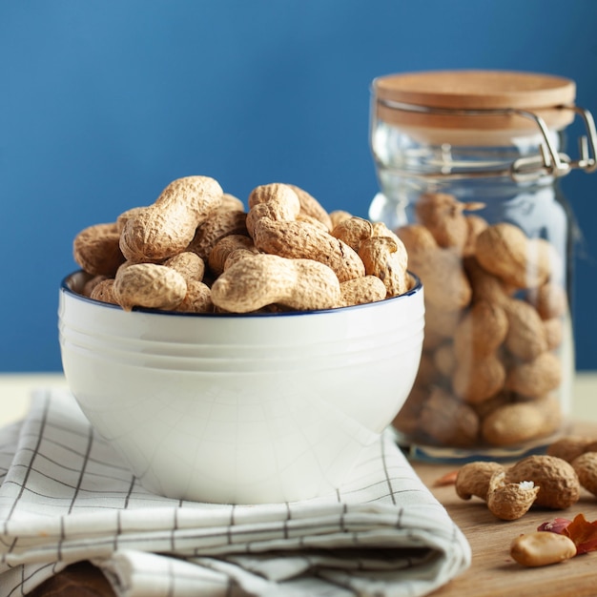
The estimated distance from the wooden jar lid near column 474, row 99 to the white ceramic bowl near column 241, row 392 is 0.193 m.
The pile of unshelled peanuts near column 239, row 253 and the glass jar differ in depth, and the closer of them is the pile of unshelled peanuts.
The distance from the camera to the white ceramic bowl near column 241, row 392 is 0.501 m.
